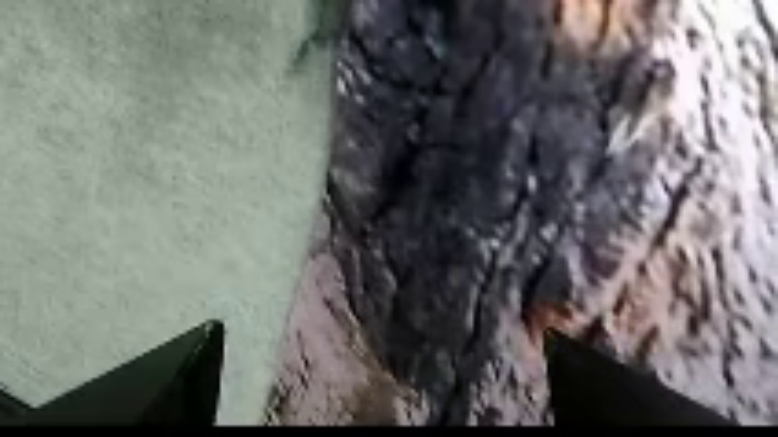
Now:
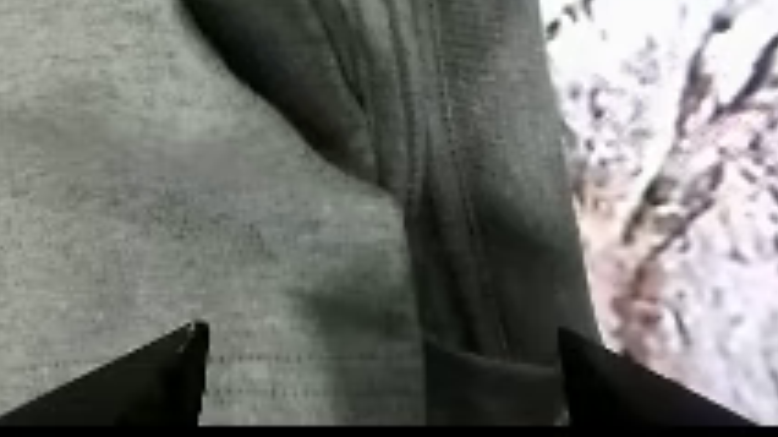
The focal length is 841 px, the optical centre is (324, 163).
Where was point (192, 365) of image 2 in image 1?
on the gripper
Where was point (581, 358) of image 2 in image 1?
on the gripper
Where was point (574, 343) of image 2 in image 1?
on the gripper
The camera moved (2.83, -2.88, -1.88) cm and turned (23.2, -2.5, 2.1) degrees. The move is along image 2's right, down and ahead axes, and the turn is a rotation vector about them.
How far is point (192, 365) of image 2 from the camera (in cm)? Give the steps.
Match in image 1: it moves with the camera, so can't triangulate
Depth ≈ 18.4 cm
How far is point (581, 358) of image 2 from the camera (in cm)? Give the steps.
Match in image 1: it moves with the camera, so can't triangulate
Depth ≈ 17.4 cm
